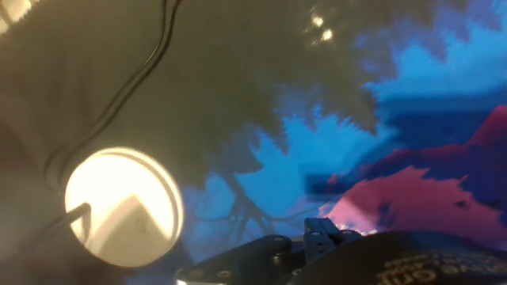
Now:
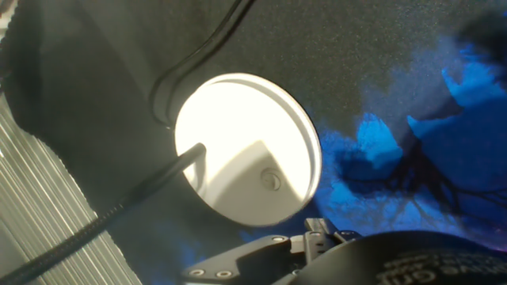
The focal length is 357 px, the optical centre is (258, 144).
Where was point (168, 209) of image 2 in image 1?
[58, 267]
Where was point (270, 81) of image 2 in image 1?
[141, 152]
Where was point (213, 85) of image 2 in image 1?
[98, 157]
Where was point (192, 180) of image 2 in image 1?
[79, 233]
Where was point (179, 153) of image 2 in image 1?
[67, 211]
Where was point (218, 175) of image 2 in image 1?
[101, 227]
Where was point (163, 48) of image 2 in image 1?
[56, 130]
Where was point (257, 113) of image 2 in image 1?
[131, 176]
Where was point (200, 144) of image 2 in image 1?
[85, 203]
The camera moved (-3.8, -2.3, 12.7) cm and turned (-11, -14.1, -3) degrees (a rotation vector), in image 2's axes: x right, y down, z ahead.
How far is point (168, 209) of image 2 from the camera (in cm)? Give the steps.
In image 1: (58, 267)
Lens distortion: small
Corrected for the turn = (58, 267) rotated by (11, 14.1, 3) degrees = (163, 179)
Shift in y = 179 - 209 = -30 px
Pixels from centre = 179 - 144 = 35 px
Depth = (focal length * move down - pixels from centre * move ahead) / shift = (357 * (-2.3) - 35 * 12.7) / (-30) = (-821.1 - 444.5) / (-30) = -1265.6 / (-30) = 42.2 cm
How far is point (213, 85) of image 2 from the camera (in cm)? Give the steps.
In image 1: (98, 157)
Lens distortion: small
Corrected for the turn = (98, 157) rotated by (11, 14.1, 3) degrees = (195, 84)
Shift in x = 195 - 213 = -18 px
Pixels from centre = 195 - 258 = -63 px
Depth = (focal length * move right - pixels from centre * move ahead) / shift = (357 * (-3.8) - (-63) * 12.7) / (-18) = (-1356.6 - (-800.1)) / (-18) = -556.5 / (-18) = 30.9 cm
